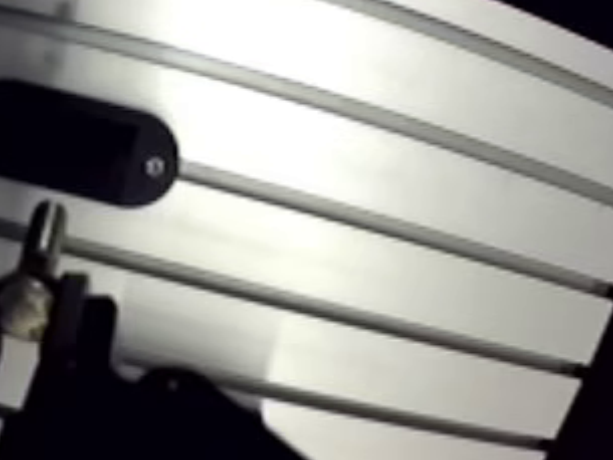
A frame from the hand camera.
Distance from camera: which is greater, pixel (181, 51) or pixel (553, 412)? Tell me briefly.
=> Pixel (553, 412).
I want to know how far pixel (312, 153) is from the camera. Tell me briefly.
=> I'd estimate 36.6 centimeters.
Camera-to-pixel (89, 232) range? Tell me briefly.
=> About 35.6 centimeters.
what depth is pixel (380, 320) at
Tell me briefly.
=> Close to 40.4 centimeters.
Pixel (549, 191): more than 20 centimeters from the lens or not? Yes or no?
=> yes
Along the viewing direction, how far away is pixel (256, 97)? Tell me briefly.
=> The depth is 35.3 centimeters.
